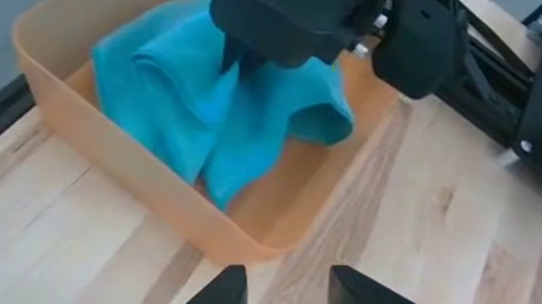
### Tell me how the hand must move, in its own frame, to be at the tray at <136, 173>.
Left 7.0 cm; down 2.5 cm; forward 16.2 cm.

